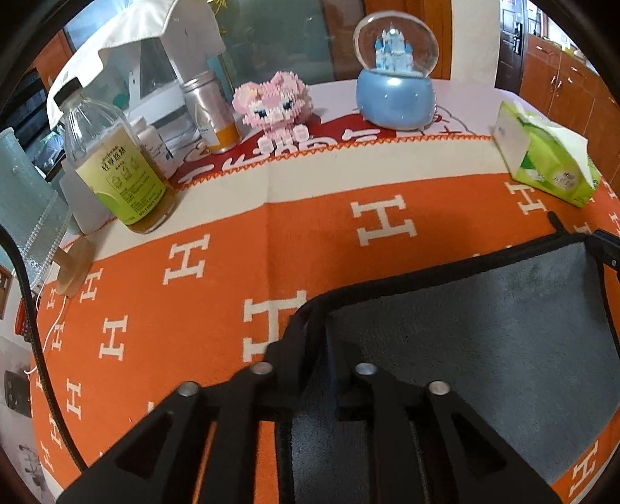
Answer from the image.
(1) how far away is the orange H-patterned tablecloth at (317,217) from the camera in this shot
Report lengths in inches. Number only.
Solution: 7.5
(2) The towel at (484,349) is how far from the camera in inches? Number only.
Solution: 4.2
(3) What's the depth of the spot at (474,254) in this frame in inches? Number only.
Solution: 5.8
(4) I'd like to know which is nearer the camera: the spot at (163,91) or the spot at (149,357).
Solution: spot at (149,357)
(5) Of the two, the spot at (443,165) and the spot at (121,185), which one is farther back?
Solution: spot at (443,165)
